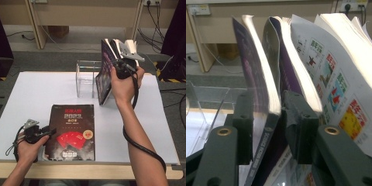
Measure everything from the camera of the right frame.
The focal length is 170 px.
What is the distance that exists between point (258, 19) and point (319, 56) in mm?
1365

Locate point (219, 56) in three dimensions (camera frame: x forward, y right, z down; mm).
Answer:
(1947, -712, -434)

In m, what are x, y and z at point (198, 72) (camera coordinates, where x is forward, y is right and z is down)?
(1.714, -0.873, -0.223)

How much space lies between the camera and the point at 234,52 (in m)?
1.94

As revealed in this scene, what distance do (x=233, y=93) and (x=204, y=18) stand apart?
136.3 cm

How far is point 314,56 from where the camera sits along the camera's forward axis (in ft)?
0.66

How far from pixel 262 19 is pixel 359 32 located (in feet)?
4.50

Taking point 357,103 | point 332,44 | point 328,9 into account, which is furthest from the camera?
point 328,9

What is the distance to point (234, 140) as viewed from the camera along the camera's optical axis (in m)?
0.06

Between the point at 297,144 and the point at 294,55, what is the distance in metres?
0.08

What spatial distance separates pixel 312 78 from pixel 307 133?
13.9 centimetres

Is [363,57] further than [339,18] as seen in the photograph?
No

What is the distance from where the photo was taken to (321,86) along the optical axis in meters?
0.19

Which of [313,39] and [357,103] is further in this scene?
[313,39]

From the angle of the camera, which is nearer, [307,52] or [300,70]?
[300,70]

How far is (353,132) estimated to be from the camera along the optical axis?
122 mm

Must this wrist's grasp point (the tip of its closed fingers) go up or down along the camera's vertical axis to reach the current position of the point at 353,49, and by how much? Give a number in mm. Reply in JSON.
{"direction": "up", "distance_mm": 42}

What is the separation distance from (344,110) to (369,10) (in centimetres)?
149.1

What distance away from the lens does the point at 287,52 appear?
146 millimetres

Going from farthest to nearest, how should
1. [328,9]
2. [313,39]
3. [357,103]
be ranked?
[328,9]
[313,39]
[357,103]

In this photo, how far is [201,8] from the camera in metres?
1.32

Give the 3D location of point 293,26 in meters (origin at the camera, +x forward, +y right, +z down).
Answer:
(0.218, 0.017, -0.084)

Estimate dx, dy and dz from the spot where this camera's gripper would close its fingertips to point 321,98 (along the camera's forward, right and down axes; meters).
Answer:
(0.074, 0.053, -0.001)

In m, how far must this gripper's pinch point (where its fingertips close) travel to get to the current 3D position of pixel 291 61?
0.04

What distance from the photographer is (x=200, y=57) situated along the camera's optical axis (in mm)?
1607

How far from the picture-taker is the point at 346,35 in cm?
16.7

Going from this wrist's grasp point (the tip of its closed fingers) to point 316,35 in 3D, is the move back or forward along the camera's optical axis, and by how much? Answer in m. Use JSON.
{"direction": "forward", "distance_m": 0.077}
